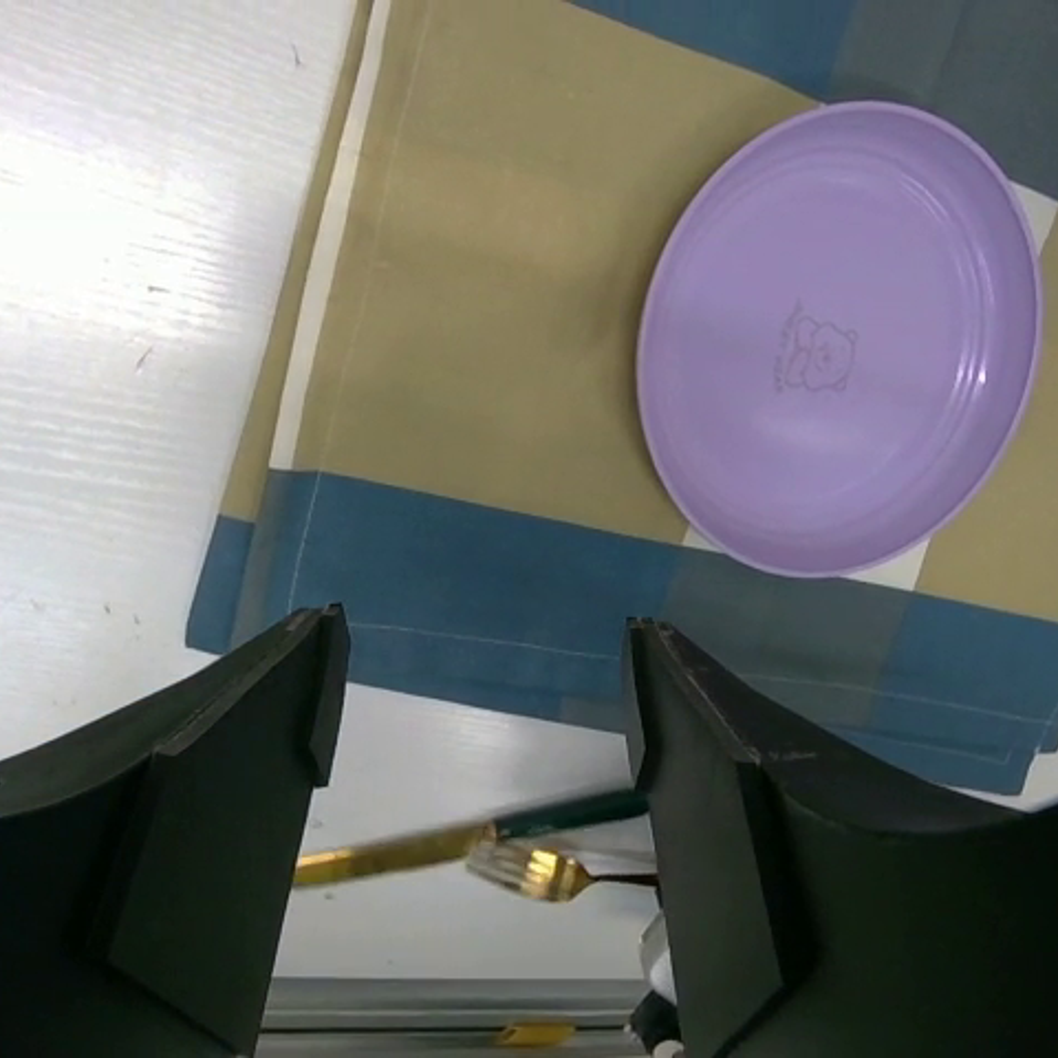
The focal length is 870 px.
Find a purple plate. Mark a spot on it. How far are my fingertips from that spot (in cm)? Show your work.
Where the fingertips would meet: pixel (478, 634), depth ≈ 14.9 cm
Purple plate: pixel (845, 303), depth ≈ 38.4 cm
Ahead = object depth − fingertip depth = 38.4 − 14.9 = 23.5 cm
Right of the fingertips ≈ 15.4 cm
Down from the fingertips ≈ -12.1 cm
Distance = √(ahead² + right² + down²) = √(23.5² + 15.4² + (-12.1)²) = 30.6 cm
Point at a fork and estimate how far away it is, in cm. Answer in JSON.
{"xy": [545, 876], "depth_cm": 42.7}
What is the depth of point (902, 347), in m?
0.398
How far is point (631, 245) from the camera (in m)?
0.352
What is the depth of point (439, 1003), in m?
0.437
